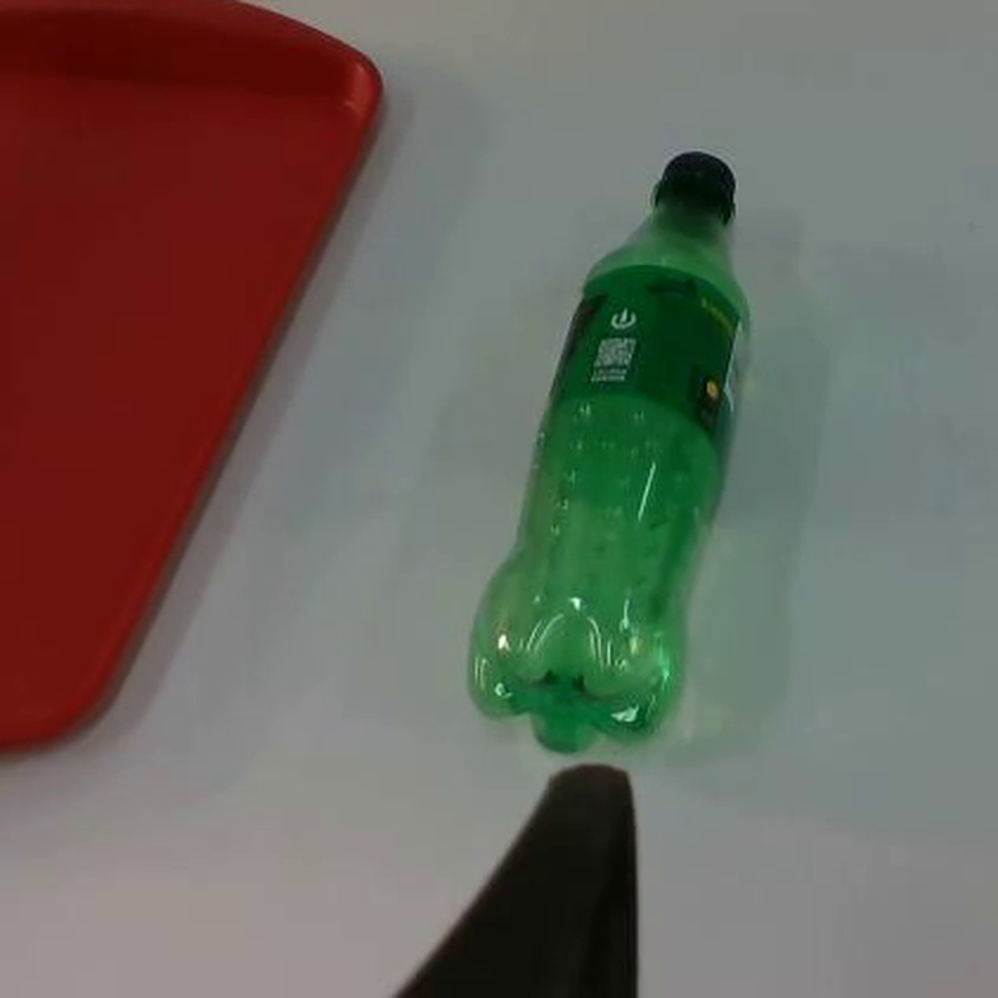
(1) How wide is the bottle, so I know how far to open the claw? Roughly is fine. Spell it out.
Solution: Fifty-nine millimetres
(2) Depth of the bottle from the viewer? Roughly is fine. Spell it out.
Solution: Four hundred nine millimetres
